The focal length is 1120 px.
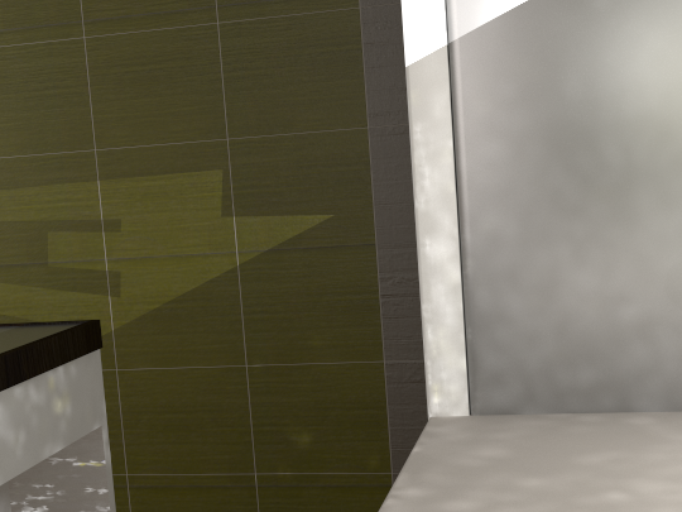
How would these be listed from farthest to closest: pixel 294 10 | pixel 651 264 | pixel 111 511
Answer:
pixel 294 10 → pixel 111 511 → pixel 651 264

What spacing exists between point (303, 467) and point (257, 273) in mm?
741

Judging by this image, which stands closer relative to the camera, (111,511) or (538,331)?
(538,331)

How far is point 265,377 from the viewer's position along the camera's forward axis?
415 cm

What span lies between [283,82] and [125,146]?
649mm

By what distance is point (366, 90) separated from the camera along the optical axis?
3961 millimetres

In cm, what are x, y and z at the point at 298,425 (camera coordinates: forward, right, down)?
(414, -16, 63)

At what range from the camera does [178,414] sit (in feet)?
13.9

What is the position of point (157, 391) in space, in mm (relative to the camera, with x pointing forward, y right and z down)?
(4240, -701, 516)

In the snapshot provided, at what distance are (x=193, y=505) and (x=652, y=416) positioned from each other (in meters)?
3.23

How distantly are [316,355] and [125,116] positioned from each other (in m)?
1.13

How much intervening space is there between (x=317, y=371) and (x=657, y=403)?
2872 mm

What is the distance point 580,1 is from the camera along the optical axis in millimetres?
1248

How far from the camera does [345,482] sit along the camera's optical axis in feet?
13.5

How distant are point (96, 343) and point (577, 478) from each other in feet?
3.97

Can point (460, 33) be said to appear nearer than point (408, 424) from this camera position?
Yes

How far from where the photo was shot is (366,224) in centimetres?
401

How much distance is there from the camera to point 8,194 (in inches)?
169

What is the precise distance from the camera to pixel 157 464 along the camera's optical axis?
168 inches

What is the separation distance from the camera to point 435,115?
50.8 inches

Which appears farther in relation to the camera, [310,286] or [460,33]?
[310,286]

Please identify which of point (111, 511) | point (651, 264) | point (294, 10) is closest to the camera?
point (651, 264)

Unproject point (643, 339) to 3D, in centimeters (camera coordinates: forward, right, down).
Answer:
(127, 34, 9)
